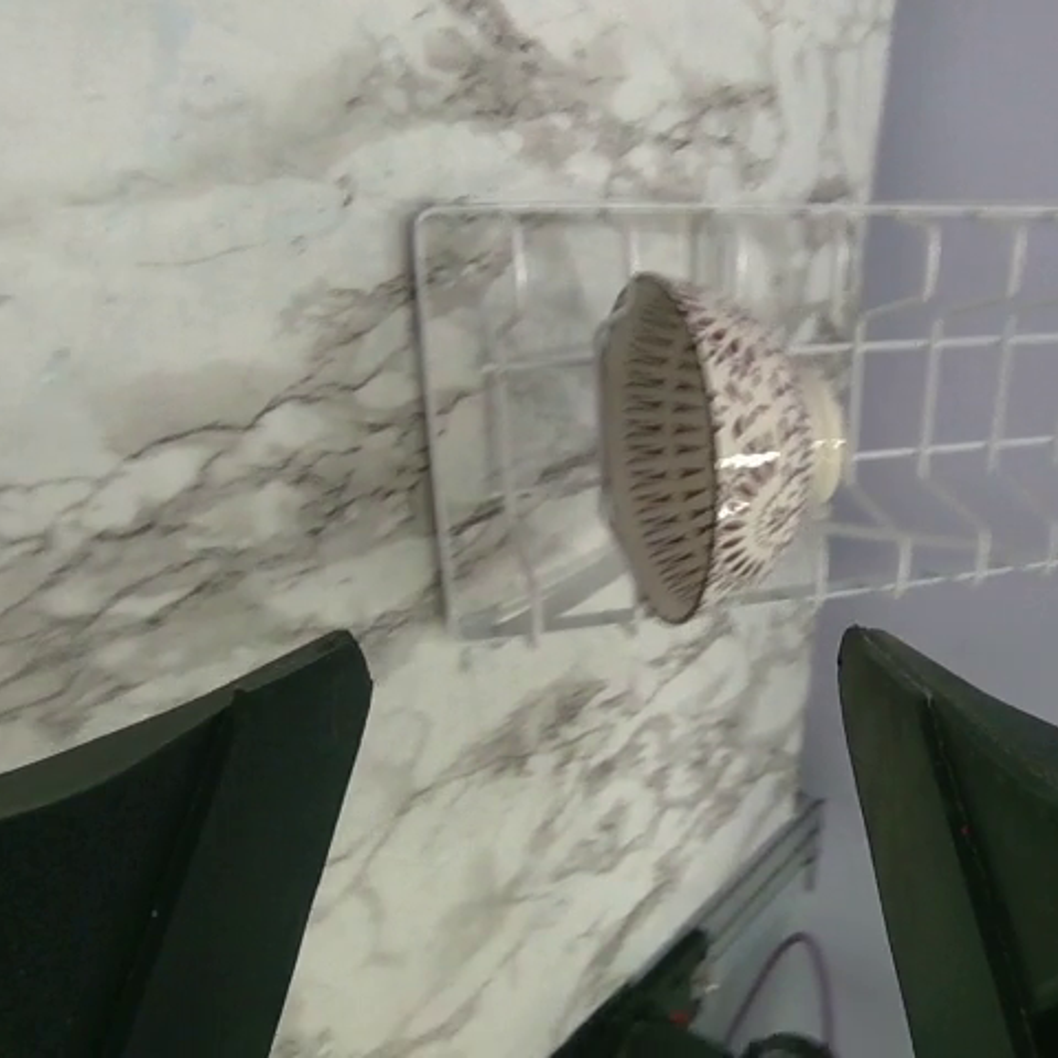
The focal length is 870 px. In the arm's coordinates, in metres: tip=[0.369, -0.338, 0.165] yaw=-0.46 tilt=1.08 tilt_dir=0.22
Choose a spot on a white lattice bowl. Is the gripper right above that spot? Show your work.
White lattice bowl: pixel (719, 441)
Where the gripper would land: (154, 522)
Offset right in the picture ≈ 0.093 m
Offset up in the picture ≈ 0.019 m
Picture right, in the arm's axes = (cos(yaw), sin(yaw)) = (cos(-0.46), sin(-0.46)) = (0.896, -0.444)
Picture up, in the arm's axes = (-sin(yaw), cos(yaw)) = (0.444, 0.896)
Move = offset right × picture right + offset up × picture up = 0.093 × (0.896, -0.444) + 0.019 × (0.444, 0.896) = (0.092, -0.024) m
New position = tip + move = (0.369, -0.338) + (0.092, -0.024) = (0.461, -0.362) m
Distance to move = √(0.092² + (-0.024)²) = 0.095 m
Lined up (within 0.02 m)? 0.095 ≥ 0.02, so no
